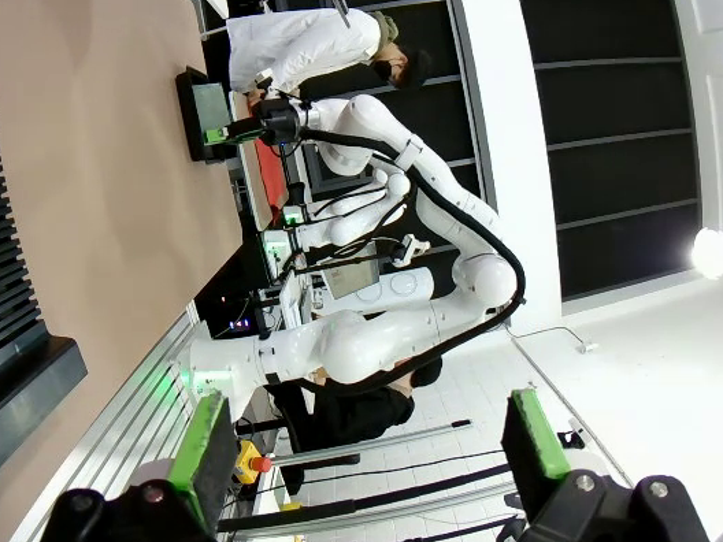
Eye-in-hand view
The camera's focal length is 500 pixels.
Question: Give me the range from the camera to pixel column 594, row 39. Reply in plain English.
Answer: 4.44 m.

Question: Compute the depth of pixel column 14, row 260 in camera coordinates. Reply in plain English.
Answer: Somewhere near 0.29 m.

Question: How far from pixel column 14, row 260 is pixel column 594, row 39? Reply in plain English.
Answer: Estimated: 5.52 m.

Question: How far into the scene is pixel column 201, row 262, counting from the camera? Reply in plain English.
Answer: The camera is 0.81 m from pixel column 201, row 262.

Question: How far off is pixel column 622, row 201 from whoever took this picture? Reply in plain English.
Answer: I'd estimate 5.00 m.

